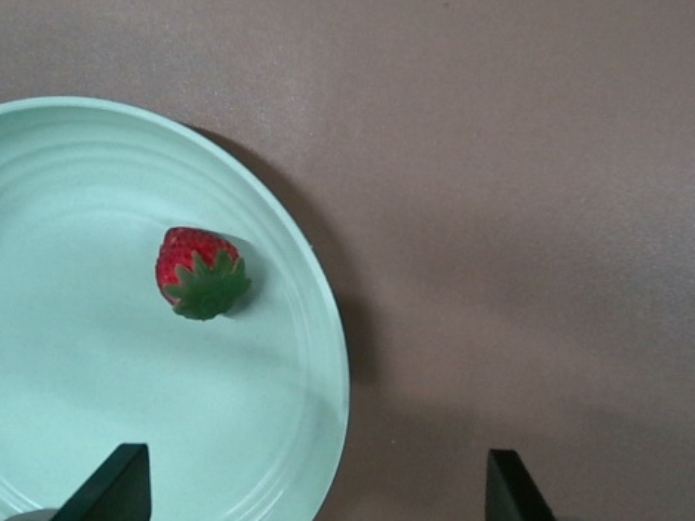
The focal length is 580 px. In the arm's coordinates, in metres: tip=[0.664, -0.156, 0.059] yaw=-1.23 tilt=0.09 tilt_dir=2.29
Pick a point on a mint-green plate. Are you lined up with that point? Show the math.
Mint-green plate: at (33, 350)
Going straight down, the gripper lands at: (335, 428)
Gap right in the image ≈ -0.126 m
Gap up in the image ≈ 0.020 m
Image right, in the arm's axes = (cos(yaw), sin(yaw)) = (cos(-1.23), sin(-1.23)) = (0.334, -0.942)
Image up, in the arm's axes = (-sin(yaw), cos(yaw)) = (0.942, 0.334)
Move = gap right * image right + gap up * image up = -0.126 * (0.334, -0.942) + 0.020 * (0.942, 0.334) = (-0.023, 0.125) m
Goal = tip + move = (0.664, -0.156) + (-0.023, 0.125) = (0.641, -0.031) m
Distance to move = sqrt((-0.023)^2 + 0.125^2) = 0.127 m
Lined up (within 0.02 m)? 0.127 >= 0.02, so no
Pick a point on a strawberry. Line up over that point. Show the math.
Strawberry: at (200, 268)
Going straight down, the gripper lands at: (335, 428)
Gap right in the image ≈ -0.043 m
Gap up in the image ≈ 0.058 m
Image right, in the arm's axes = (cos(yaw), sin(yaw)) = (cos(-1.23), sin(-1.23)) = (0.334, -0.942)
Image up, in the arm's axes = (-sin(yaw), cos(yaw)) = (0.942, 0.334)
Move = gap right * image right + gap up * image up = -0.043 * (0.334, -0.942) + 0.058 * (0.942, 0.334) = (0.040, 0.060) m
Goal = tip + move = (0.664, -0.156) + (0.040, 0.060) = (0.704, -0.096) m
Distance to move = sqrt(0.040^2 + 0.060^2) = 0.072 m
Lined up before the move (within 0.02 m)? 0.072 >= 0.02, so no
